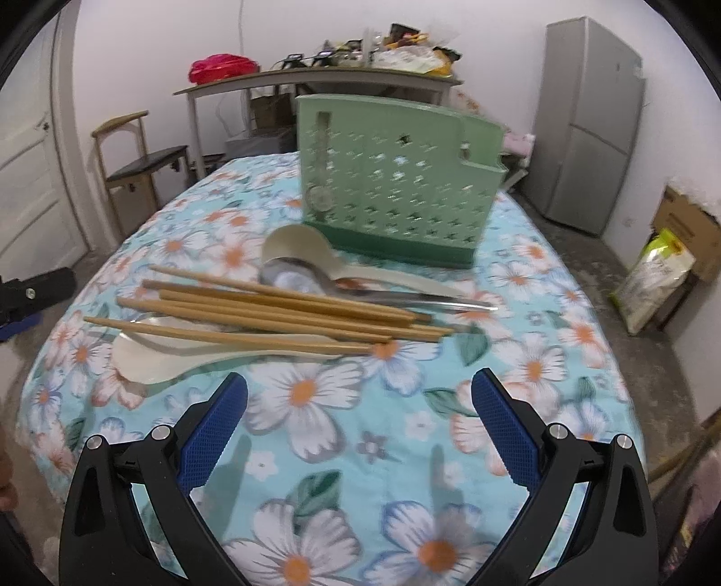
Query: Order the spot at pixel (x=294, y=113) and the green perforated plastic holder at pixel (x=396, y=180) by distance to the camera: which is closest?
A) the spot at pixel (x=294, y=113)
B) the green perforated plastic holder at pixel (x=396, y=180)
Result: B
Query: Between the spot at pixel (x=562, y=161) and the spot at pixel (x=251, y=499), which is further from where the shot was taken?
A) the spot at pixel (x=251, y=499)
B) the spot at pixel (x=562, y=161)
Result: B
Query: Would you say the spot at pixel (x=352, y=366) lies more than 0.1 m from where the camera is?
A) Yes
B) No
Result: A
Query: Distance of the spot at pixel (x=562, y=161) relative to the green perforated plastic holder at pixel (x=396, y=180)?
A) 1.9 m
B) 0.5 m
C) 3.5 m
D) 1.0 m
Result: A
Query: Estimate the real-world distance between the spot at pixel (x=294, y=113) and the spot at pixel (x=417, y=98).
A) 1.0 m
B) 0.6 m
Result: A
Query: Compute the depth of the spot at pixel (x=555, y=221) in camera coordinates.
A) 1.6 m
B) 2.3 m
Result: A
Query: Depth estimate for the spot at pixel (x=417, y=98), please.
A) 5.1 m
B) 1.4 m
C) 9.6 m
D) 2.7 m
Result: B
Query: Tell me the distance from the viewpoint to the spot at pixel (x=264, y=112).
A) 1.5 m
B) 0.8 m
Result: A
